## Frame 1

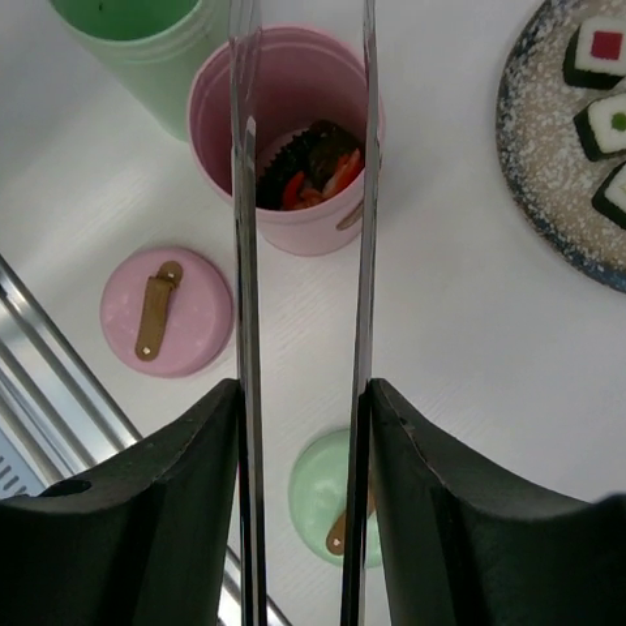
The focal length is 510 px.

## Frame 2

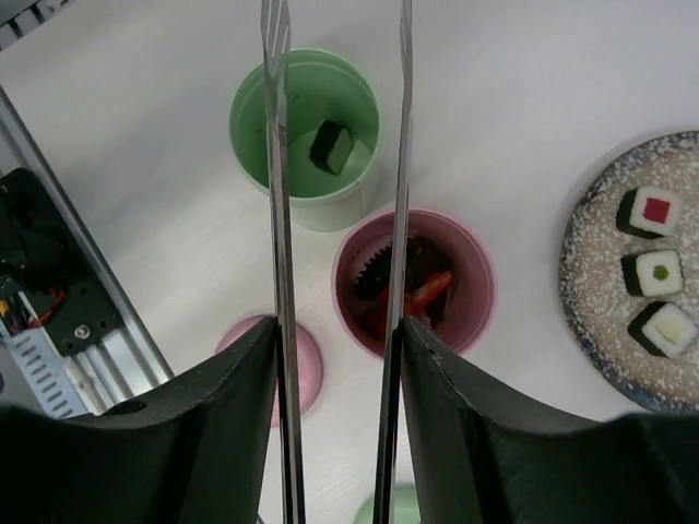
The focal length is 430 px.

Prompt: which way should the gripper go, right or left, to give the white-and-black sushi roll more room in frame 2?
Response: Left.

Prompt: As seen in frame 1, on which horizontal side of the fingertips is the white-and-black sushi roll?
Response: Right.

